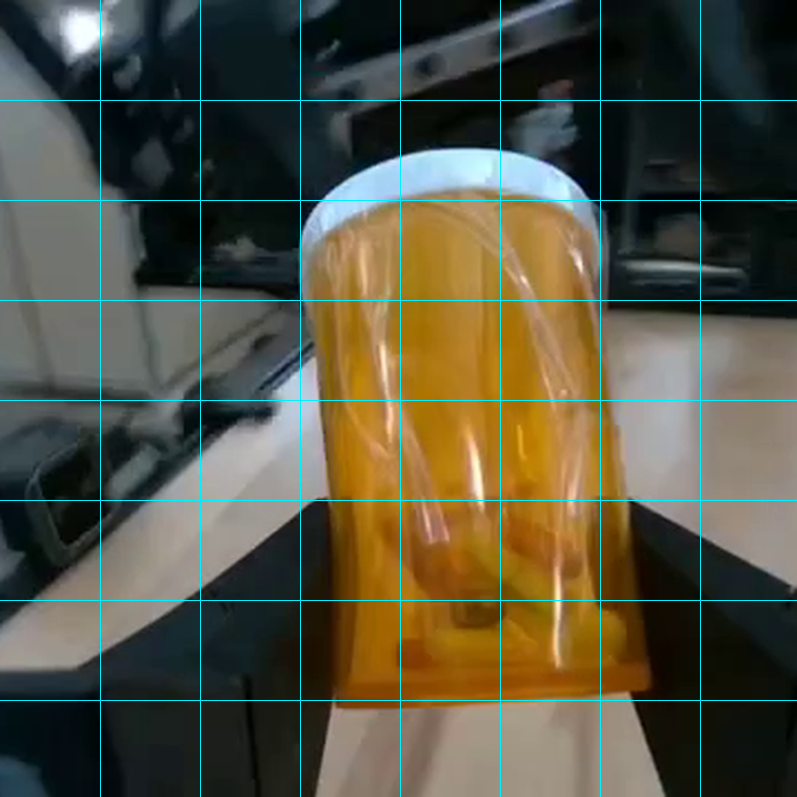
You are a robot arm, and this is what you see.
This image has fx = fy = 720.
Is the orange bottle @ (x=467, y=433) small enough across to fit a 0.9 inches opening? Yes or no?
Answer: No
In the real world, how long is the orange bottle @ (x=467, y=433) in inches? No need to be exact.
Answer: The longest measurement of the orange bottle @ (x=467, y=433) is around 3 inches.
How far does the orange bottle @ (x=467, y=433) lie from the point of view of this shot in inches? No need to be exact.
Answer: From the lens, the orange bottle @ (x=467, y=433) is about 3 inches away.
